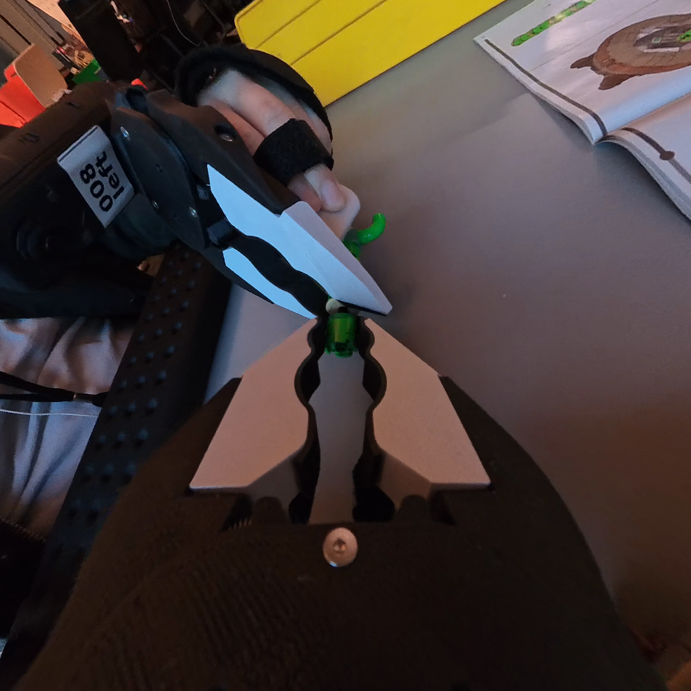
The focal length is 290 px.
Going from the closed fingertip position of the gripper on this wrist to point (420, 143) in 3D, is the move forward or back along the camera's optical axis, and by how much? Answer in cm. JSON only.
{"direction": "forward", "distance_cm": 8.4}

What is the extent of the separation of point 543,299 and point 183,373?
23.0 cm

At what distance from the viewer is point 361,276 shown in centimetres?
13.4

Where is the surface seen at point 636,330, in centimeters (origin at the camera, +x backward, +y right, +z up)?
(-12.2, 12.2, 0.6)

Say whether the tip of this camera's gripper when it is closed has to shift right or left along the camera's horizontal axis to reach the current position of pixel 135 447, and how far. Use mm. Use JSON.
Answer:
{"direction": "left", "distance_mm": 138}

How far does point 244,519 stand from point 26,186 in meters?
0.157

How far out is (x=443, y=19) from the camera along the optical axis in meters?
0.278

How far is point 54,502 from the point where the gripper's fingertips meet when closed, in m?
0.320

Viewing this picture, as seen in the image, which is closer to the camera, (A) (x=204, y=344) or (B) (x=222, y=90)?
(B) (x=222, y=90)

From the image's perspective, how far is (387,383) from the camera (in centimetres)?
9.2

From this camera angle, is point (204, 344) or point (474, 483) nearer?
point (474, 483)

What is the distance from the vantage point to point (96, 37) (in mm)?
1648

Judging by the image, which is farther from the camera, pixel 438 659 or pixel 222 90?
pixel 222 90

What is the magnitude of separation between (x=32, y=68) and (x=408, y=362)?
3209mm

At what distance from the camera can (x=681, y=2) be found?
18.1 centimetres

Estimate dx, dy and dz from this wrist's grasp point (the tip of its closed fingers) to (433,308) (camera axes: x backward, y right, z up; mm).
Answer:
(-14, 52, 8)

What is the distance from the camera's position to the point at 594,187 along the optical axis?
15.6cm

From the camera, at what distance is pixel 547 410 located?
0.405ft

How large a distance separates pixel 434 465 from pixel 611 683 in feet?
0.121

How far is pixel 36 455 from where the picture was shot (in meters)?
0.261

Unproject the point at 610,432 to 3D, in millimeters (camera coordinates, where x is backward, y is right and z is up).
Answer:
(-112, 102, -33)

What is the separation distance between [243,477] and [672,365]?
6.23 inches

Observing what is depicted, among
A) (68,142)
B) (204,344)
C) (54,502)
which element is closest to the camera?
(68,142)

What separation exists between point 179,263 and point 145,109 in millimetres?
167

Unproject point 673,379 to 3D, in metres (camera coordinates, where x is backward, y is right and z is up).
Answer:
(-0.110, 0.125, -0.013)

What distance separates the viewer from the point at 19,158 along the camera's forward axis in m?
0.119

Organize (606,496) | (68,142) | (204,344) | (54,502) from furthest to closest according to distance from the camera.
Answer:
(54,502) > (204,344) > (68,142) > (606,496)
